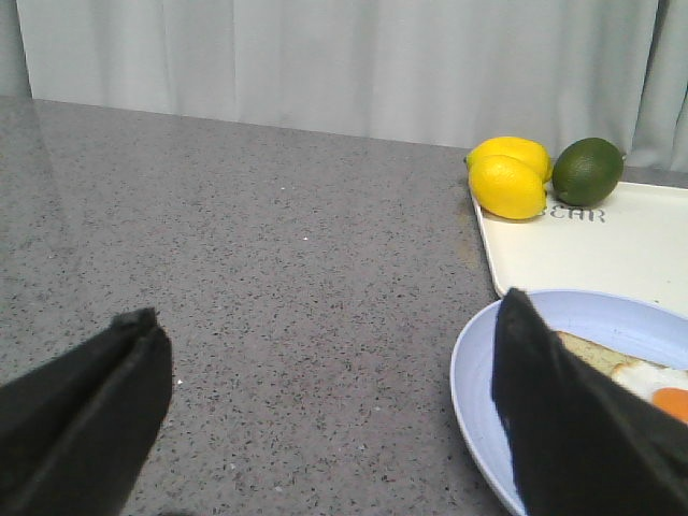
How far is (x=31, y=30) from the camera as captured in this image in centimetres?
69.2

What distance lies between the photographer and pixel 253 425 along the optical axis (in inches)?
12.13

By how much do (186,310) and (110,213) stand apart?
16.9 centimetres

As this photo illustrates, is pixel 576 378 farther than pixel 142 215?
No

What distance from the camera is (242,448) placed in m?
0.29

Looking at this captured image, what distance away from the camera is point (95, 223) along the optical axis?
0.48 metres

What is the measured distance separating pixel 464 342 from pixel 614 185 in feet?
1.06

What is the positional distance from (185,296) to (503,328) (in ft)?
1.11

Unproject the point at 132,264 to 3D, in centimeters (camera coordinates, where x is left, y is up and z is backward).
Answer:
(17.3, -2.5, -43.2)

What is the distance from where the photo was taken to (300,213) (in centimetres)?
52.8

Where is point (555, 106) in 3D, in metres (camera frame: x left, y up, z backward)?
(-0.271, 0.164, -0.684)

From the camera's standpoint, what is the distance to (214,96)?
71.2cm

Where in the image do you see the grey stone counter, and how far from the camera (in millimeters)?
[269,269], 442 millimeters

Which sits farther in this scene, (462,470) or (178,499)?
(462,470)

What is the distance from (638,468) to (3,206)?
0.56 m

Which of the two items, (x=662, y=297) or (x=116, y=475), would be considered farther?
(x=662, y=297)

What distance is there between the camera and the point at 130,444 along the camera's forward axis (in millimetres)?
87

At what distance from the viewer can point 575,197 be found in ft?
1.83
